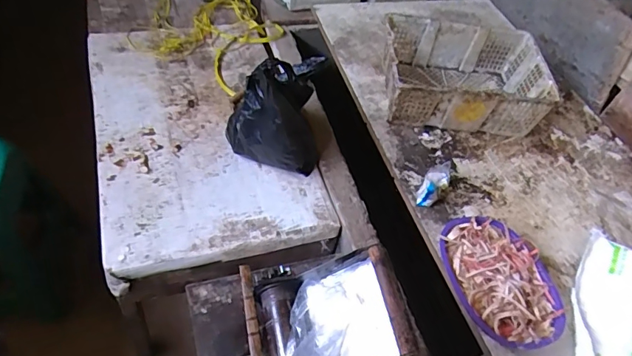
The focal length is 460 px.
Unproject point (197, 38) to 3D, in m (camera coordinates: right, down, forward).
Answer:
(-0.385, -0.455, 1.490)

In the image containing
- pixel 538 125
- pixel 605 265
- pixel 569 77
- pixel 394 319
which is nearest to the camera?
pixel 394 319

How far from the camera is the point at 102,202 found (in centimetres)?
104.0

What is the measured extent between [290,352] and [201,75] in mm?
972

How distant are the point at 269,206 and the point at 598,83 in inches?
46.65

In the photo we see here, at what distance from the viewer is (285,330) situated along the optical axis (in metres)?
0.663

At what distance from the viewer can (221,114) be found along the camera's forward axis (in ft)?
4.269

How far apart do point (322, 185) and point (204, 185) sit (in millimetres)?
293

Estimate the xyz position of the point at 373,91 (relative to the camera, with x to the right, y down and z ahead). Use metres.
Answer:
(0.176, -0.266, 1.409)

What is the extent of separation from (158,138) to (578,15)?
54.30 inches

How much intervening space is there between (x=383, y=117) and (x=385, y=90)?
12.0 centimetres

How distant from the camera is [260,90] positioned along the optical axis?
1.048 metres

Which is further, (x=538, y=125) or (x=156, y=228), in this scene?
(x=538, y=125)

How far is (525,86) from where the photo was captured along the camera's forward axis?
1411 mm

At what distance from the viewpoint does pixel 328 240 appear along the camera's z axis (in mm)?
1099

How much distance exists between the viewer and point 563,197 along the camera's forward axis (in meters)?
1.240

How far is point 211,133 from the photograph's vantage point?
1232 millimetres

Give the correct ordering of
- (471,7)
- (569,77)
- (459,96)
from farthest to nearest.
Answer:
(471,7) > (569,77) > (459,96)

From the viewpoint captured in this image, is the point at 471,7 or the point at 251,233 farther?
the point at 471,7

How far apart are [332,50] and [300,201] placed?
2.064ft

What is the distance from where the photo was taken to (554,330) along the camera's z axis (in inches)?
35.98

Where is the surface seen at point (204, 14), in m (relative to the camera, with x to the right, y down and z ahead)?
(-0.377, -0.552, 1.547)

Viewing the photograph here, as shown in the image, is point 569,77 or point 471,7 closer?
point 569,77
